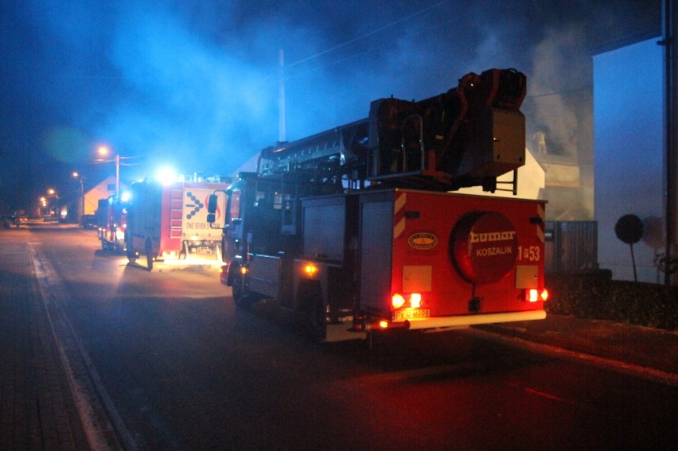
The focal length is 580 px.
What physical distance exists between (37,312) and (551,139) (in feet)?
105

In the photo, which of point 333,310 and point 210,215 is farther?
point 210,215

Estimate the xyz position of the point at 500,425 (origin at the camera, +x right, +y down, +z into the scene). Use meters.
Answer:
(1.49, 1.85, 5.33)

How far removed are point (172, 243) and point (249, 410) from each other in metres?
14.6

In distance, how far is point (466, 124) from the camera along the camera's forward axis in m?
7.60

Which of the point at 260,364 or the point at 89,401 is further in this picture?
the point at 260,364

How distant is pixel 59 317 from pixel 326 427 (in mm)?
7535

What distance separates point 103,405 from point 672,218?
11.8 meters

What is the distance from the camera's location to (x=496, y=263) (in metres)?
7.55

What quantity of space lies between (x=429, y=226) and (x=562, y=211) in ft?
82.9

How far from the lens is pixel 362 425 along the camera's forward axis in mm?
5305

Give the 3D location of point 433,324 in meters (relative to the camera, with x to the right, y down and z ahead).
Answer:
(1.18, 1.24, 7.20)

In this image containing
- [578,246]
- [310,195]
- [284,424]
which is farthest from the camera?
[578,246]

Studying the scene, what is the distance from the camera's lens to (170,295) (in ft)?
47.3

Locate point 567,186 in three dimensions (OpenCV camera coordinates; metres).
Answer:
(12.63, -2.15, 31.89)

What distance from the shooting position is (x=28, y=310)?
11.6m

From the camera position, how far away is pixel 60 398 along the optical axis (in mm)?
5973

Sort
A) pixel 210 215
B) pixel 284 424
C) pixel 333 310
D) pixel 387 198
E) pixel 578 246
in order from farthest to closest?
pixel 578 246, pixel 210 215, pixel 333 310, pixel 387 198, pixel 284 424

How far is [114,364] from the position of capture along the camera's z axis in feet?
24.4

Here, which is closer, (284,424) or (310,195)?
(284,424)

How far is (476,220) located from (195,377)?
396 cm

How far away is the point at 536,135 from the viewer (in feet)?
112

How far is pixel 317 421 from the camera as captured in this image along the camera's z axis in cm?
541
